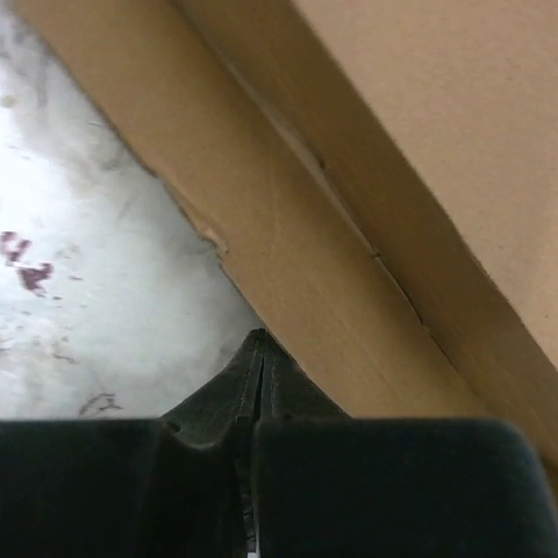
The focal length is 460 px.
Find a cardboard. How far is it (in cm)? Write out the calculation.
Pixel: (292, 250)
Opposite edges: (210, 240), (311, 161)
Span in the image = √((311 - 210)² + (240 - 161)²) = 128 px
Physical span ≈ 3.9 cm
Distance from the camera = focal length × physical span / span in the image = 460 × 3.9 / 128 = 14.0 cm
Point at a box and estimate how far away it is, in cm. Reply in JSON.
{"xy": [393, 348], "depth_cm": 14.1}
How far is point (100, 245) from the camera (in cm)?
14.5
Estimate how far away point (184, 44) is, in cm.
13.5
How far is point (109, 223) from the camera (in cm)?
14.5
